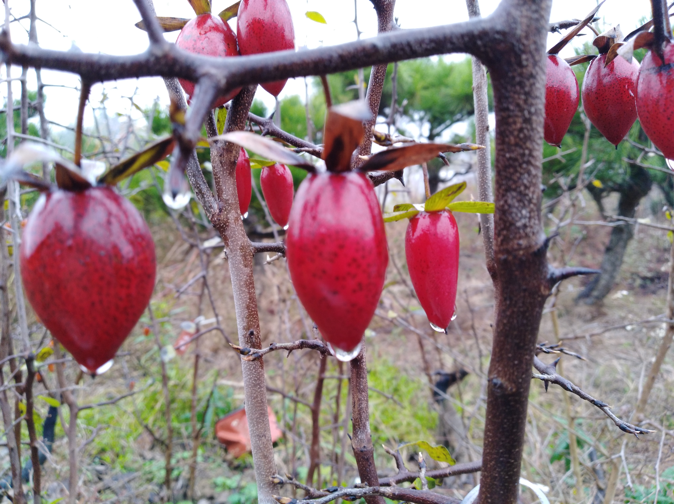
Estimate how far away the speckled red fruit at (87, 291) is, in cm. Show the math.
Edges: (91, 187), (91, 373)
Physical size ≈ 2.8 cm
Size in the image = 373 − 187 = 186 px
Focal length ≈ 510 px
Distance from the camera = focal length × physical size / size in the image = 510 × 2.8 / 186 = 7.7 cm
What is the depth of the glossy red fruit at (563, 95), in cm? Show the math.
Edges: (562, 59), (559, 147)
Physical size ≈ 2.4 cm
Size in the image = √((562 − 559)² + (147 − 59)²) = 88 px
Distance from the camera = focal length × physical size / size in the image = 510 × 2.4 / 88 = 13.9 cm
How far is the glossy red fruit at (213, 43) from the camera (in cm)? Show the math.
Edges: (206, 13), (214, 107)
Physical size ≈ 2.3 cm
Size in the image = √((214 − 206)² + (107 − 13)²) = 94 px
Distance from the camera = focal length × physical size / size in the image = 510 × 2.3 / 94 = 12.5 cm
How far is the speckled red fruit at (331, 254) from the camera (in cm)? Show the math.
Edges: (316, 173), (344, 359)
Physical size ≈ 2.9 cm
Size in the image = √((344 − 316)² + (359 − 173)²) = 188 px
Distance from the camera = focal length × physical size / size in the image = 510 × 2.9 / 188 = 7.9 cm
